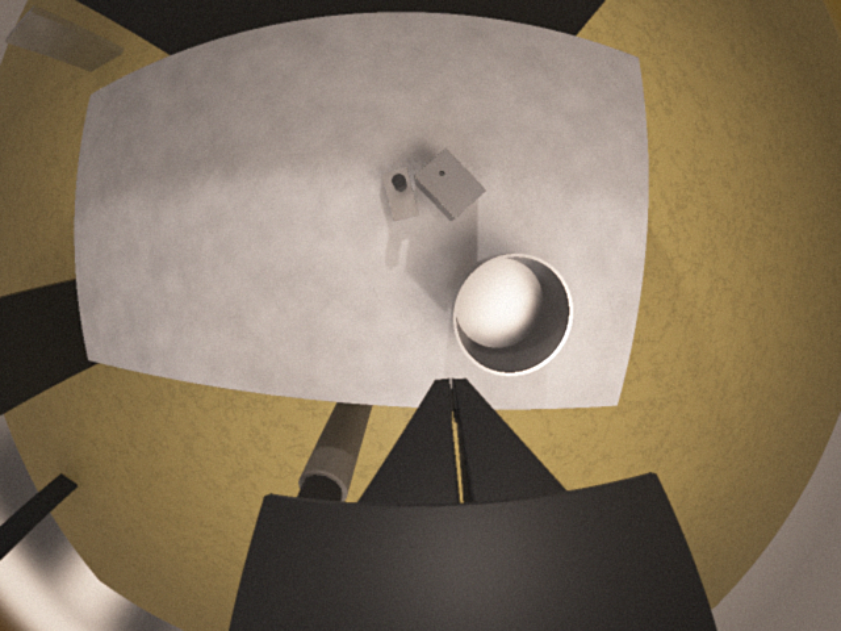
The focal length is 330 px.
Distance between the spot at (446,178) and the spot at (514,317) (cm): 21.3 cm
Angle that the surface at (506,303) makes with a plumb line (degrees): 90°
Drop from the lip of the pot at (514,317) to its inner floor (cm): 7.9 cm
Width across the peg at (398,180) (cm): 1.7 cm
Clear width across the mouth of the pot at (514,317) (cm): 13.9 cm
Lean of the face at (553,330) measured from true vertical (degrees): 3°
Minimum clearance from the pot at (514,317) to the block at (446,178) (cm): 5.9 cm
